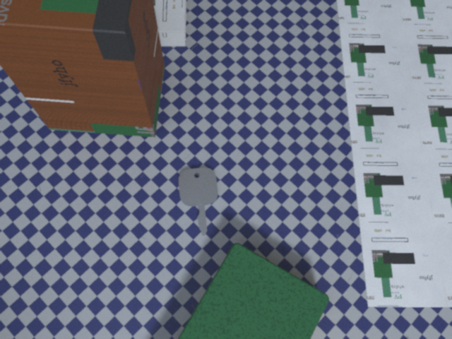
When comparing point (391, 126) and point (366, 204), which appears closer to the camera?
point (366, 204)

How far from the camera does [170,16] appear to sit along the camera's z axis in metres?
0.37

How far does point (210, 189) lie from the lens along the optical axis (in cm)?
33.4

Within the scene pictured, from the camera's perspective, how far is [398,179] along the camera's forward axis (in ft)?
1.13

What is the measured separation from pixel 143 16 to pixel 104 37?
0.05 m

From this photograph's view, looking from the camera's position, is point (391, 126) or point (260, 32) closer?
point (391, 126)

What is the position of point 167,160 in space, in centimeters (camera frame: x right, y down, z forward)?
(-4.4, -0.7, 34.5)

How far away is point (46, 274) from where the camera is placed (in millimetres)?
314

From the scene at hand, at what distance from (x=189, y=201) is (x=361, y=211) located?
125 millimetres

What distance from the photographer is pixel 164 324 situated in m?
0.30

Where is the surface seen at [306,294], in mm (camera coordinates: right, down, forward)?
(50, 78, 287)

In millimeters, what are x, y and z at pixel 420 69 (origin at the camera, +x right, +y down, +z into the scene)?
(160, -82, 379)

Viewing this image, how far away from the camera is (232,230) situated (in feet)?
1.08

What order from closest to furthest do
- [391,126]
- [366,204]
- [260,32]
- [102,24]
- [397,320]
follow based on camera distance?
[102,24], [397,320], [366,204], [391,126], [260,32]

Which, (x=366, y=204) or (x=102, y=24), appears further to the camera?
(x=366, y=204)

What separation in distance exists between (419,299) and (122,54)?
0.25 m

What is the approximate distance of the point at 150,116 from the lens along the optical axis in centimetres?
32.1

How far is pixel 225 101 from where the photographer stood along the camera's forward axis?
0.36 metres

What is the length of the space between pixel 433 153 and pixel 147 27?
23.0 cm

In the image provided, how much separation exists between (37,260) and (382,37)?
1.059 feet

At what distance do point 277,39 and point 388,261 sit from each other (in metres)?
0.20

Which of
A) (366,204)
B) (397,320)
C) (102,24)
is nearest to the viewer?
(102,24)

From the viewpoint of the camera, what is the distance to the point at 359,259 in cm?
32.3
